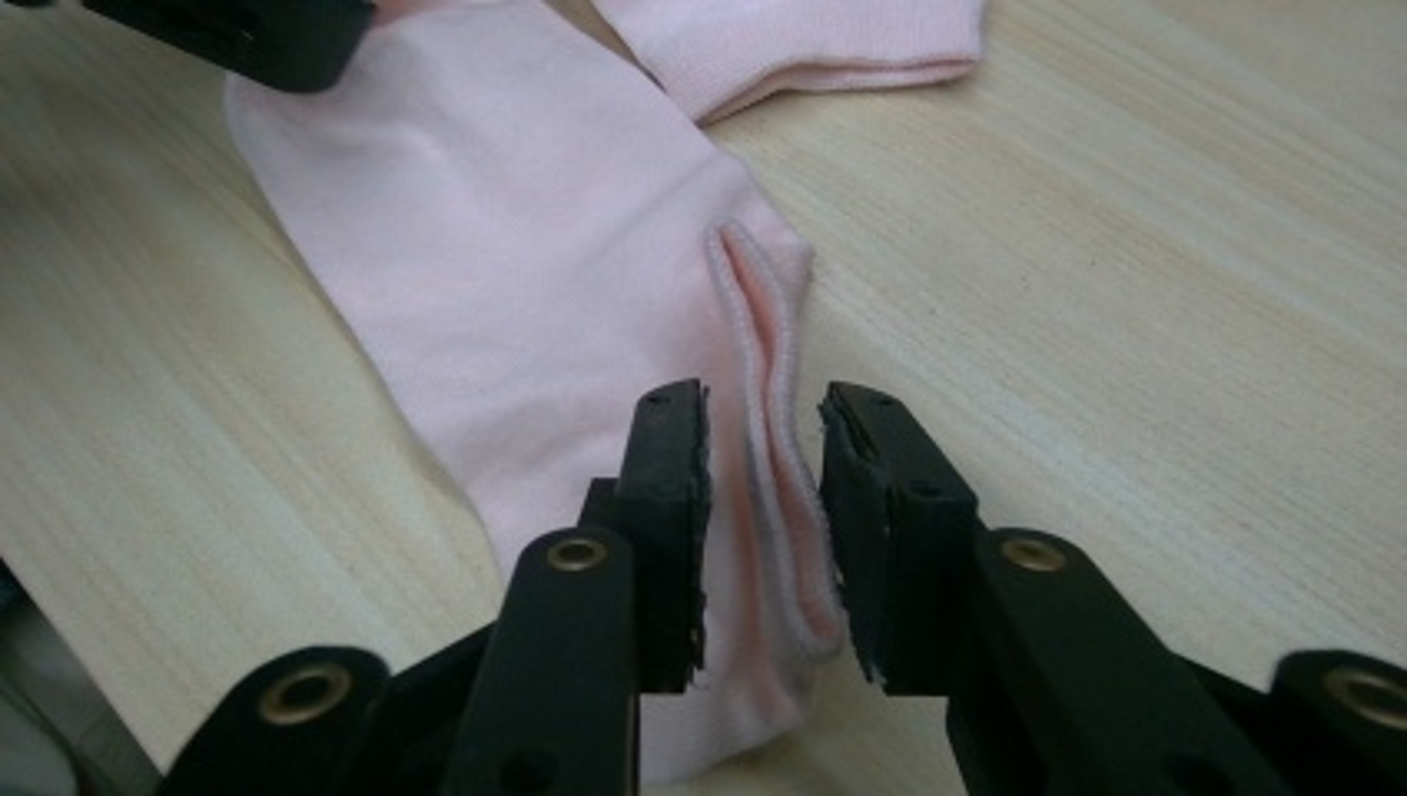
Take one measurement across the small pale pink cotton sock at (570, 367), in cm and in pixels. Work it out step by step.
Physical size ~ 7.9 cm
Opposite edges: (437, 453), (788, 227)
Size in the image = sqrt((788 - 437)**2 + (453 - 227)**2) = 417 px
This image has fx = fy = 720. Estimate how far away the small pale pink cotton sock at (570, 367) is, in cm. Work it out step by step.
Distance from the camera = focal length * physical size / size in the image = 720 * 7.9 / 417 = 13.6 cm
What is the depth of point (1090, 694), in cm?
5.2
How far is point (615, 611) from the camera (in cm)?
6.0
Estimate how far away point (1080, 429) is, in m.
0.128
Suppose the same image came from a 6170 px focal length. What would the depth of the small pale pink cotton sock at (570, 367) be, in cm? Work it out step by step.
Distance from the camera = focal length * physical size / size in the image = 6170 * 7.9 / 417 = 116.9 cm
